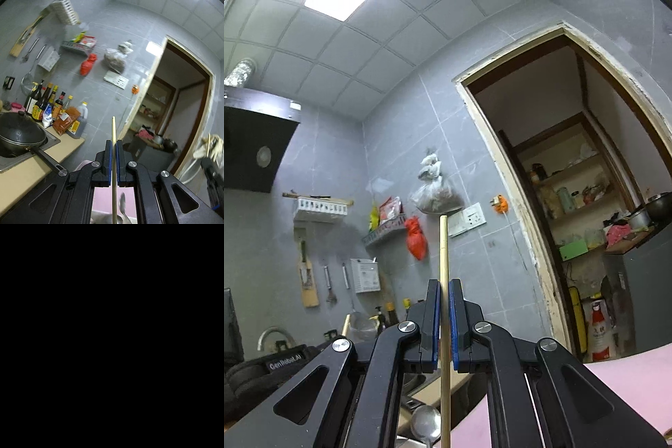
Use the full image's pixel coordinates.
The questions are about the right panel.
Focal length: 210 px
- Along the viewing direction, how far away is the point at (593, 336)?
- 117.4 cm
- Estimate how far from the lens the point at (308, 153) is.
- 94.3 cm
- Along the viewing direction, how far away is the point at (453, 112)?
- 93.6 cm
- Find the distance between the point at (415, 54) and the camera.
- 102.3 cm
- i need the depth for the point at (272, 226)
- 67.6 cm
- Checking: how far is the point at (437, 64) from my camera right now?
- 103.7 cm
